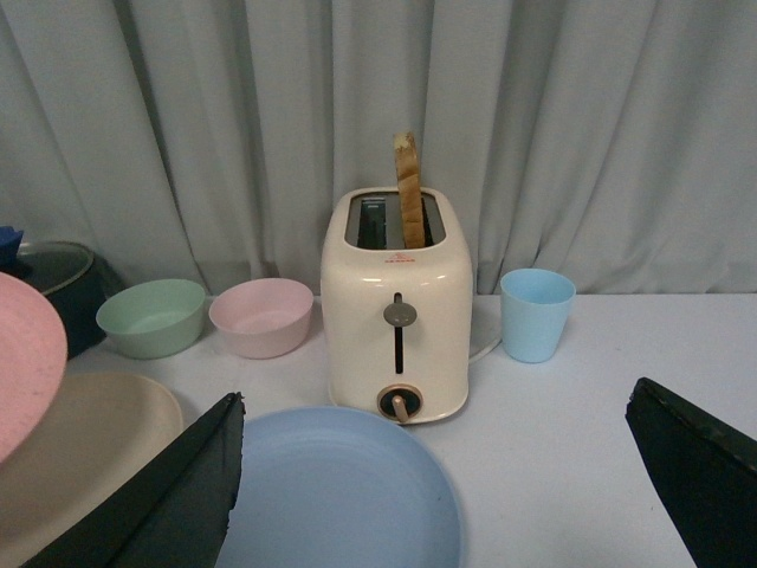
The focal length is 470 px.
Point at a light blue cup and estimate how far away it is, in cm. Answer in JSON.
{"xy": [532, 307], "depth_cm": 46.6}
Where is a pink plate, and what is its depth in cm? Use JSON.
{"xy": [32, 334], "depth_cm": 35.1}
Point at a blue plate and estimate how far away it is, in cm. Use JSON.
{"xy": [343, 490], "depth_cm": 37.2}
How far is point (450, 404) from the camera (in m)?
0.418
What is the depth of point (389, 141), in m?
0.499
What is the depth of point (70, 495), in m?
0.373
